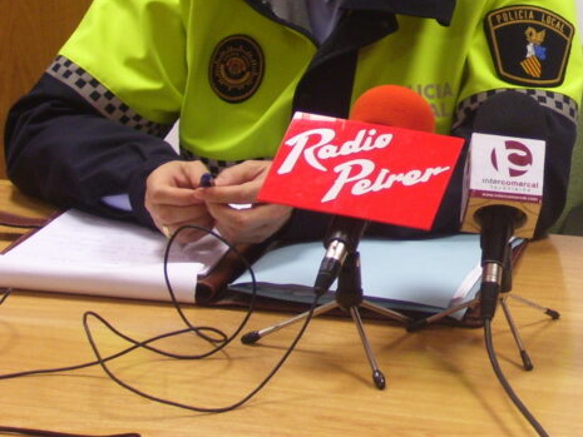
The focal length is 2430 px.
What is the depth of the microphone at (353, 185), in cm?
227.4
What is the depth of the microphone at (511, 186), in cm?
230.0
